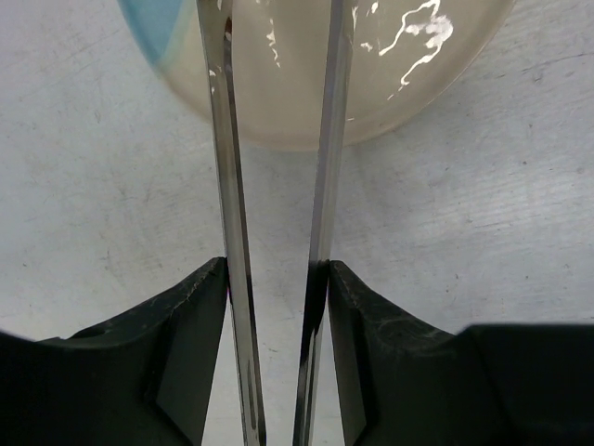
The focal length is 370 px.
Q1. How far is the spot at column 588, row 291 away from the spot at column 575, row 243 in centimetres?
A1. 2.8 cm

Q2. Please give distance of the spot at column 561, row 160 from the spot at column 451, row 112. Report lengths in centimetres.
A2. 5.6 cm

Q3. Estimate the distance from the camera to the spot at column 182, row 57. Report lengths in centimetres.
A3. 20.8 cm

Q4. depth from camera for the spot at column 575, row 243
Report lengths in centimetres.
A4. 18.3 cm

